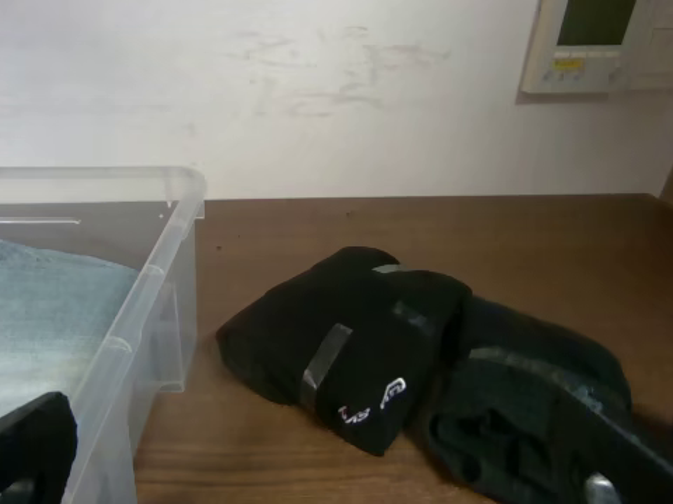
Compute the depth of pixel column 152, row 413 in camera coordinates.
approx. 29.6 cm
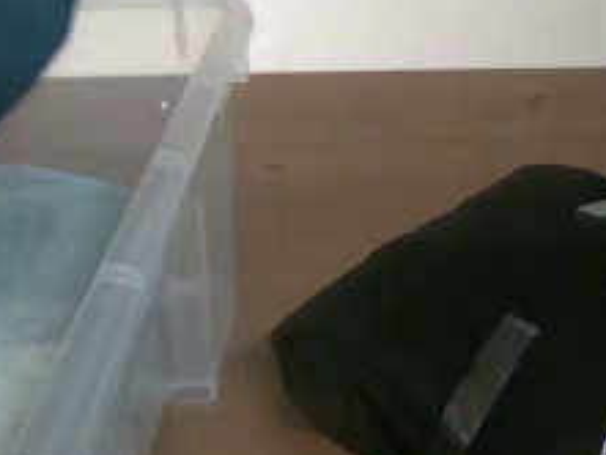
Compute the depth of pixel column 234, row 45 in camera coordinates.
approx. 30.6 cm
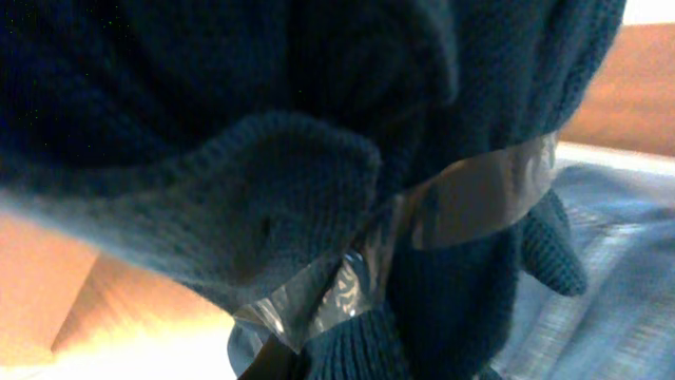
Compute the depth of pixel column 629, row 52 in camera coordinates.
approx. 37.5 cm
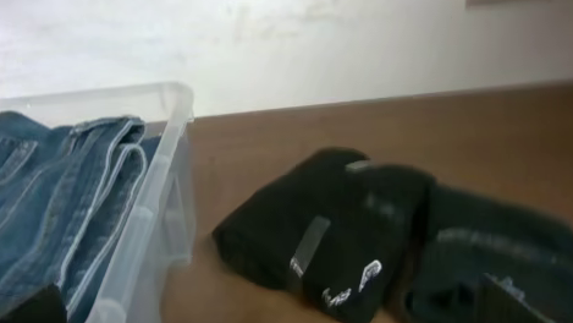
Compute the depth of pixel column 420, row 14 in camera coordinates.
approx. 57.9 cm
